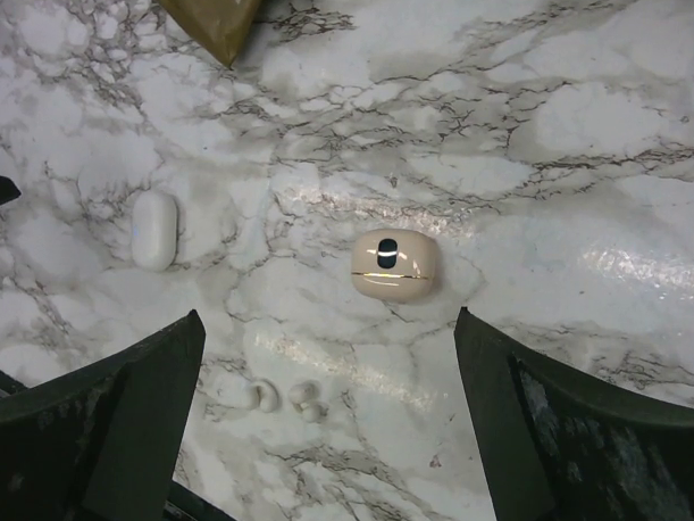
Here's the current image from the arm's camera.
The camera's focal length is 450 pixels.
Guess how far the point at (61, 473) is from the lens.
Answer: 3.0 inches.
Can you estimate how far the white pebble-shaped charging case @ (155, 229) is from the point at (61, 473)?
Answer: 12.1 inches.
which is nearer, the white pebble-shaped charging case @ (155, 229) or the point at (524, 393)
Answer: The point at (524, 393).
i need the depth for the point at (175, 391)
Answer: 4.9 inches.
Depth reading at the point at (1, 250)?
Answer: 18.4 inches.
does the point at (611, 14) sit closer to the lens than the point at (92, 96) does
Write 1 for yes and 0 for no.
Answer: 1
